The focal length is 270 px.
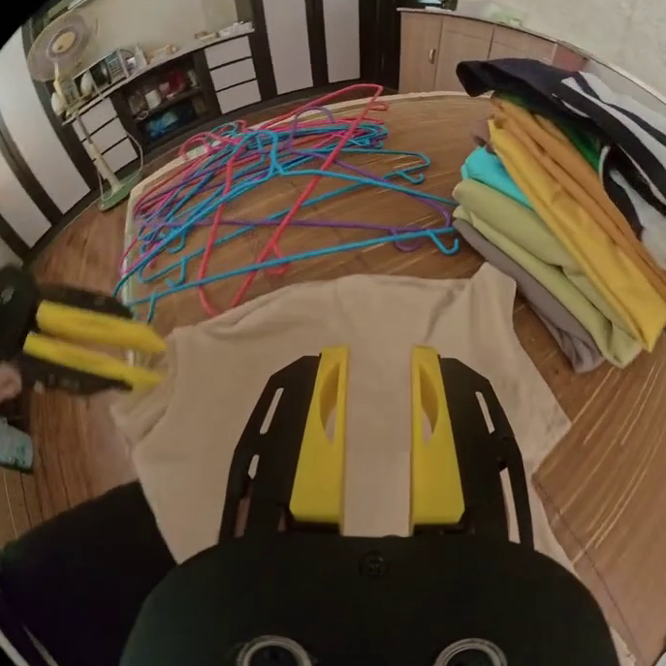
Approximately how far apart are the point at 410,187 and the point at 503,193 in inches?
6.17

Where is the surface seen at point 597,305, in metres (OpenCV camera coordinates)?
(0.223, -0.028, 0.160)

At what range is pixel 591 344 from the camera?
0.569ft

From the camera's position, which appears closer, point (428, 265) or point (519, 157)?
point (519, 157)

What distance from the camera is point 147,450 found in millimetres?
201

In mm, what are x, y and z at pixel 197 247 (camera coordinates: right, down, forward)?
(-171, -107, 315)

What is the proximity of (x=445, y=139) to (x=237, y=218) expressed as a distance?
395 mm

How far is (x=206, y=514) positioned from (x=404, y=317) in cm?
22.7

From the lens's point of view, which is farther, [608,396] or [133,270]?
[133,270]

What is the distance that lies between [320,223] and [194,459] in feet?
0.869

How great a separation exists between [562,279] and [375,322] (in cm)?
18.0

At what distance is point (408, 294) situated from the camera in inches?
9.33

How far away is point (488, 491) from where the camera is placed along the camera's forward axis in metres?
0.055

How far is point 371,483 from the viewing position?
17.1cm

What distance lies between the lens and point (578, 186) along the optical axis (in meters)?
0.125

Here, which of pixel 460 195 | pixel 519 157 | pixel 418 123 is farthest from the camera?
pixel 418 123

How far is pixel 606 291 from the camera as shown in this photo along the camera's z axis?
0.132 meters

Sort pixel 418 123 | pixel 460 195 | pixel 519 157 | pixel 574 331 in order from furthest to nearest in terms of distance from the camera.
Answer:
pixel 418 123, pixel 460 195, pixel 574 331, pixel 519 157

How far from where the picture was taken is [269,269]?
0.278 metres

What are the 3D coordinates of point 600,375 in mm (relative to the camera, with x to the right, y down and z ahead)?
(270, 40, 188)

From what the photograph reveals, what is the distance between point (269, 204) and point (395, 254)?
0.186 meters

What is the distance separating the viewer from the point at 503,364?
0.200 meters

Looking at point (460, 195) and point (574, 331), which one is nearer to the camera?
point (574, 331)
